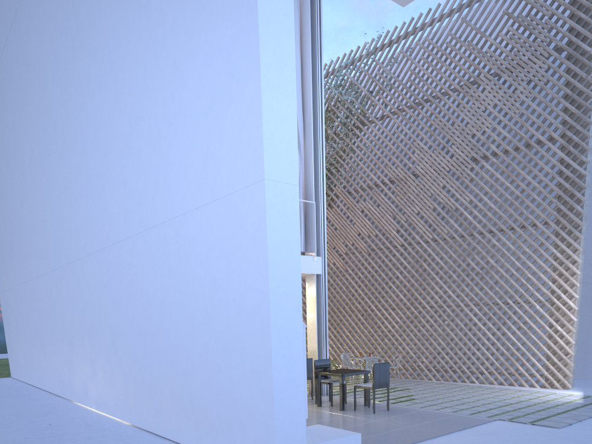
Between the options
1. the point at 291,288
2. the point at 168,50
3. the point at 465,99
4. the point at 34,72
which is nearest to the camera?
the point at 291,288

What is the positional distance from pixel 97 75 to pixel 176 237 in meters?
1.61

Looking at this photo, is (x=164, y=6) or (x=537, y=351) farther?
(x=537, y=351)

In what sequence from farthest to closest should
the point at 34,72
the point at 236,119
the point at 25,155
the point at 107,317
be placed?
the point at 25,155, the point at 34,72, the point at 107,317, the point at 236,119

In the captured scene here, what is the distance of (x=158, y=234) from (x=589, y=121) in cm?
418

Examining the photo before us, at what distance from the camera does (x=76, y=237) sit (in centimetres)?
457

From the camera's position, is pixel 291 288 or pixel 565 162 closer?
pixel 291 288

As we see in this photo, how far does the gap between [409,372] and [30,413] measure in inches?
193

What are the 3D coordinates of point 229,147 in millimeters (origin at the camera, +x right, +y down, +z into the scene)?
(-312, -319, 2573)

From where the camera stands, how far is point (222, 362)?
2.52 meters

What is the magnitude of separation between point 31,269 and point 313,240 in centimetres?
356

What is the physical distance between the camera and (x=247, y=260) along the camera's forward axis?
7.84 feet

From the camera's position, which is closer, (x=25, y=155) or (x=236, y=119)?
(x=236, y=119)

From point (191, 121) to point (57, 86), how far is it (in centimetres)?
252

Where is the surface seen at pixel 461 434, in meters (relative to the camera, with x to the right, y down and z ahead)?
(1.11, 1.33, 2.93)

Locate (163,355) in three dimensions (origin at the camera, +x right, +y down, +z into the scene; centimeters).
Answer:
(-88, 83, 310)

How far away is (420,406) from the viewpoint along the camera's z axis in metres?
3.98

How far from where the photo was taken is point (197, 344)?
9.01 feet

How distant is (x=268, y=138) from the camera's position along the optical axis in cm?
238

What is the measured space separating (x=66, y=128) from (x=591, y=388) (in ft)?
18.2

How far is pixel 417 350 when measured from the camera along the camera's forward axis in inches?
235

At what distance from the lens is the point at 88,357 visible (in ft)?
14.4

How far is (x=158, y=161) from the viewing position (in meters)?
3.21
